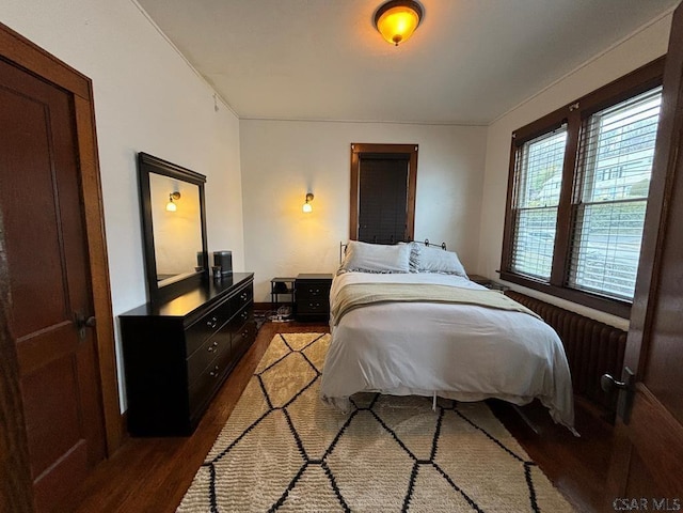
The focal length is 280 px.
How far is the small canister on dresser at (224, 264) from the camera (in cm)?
286.9
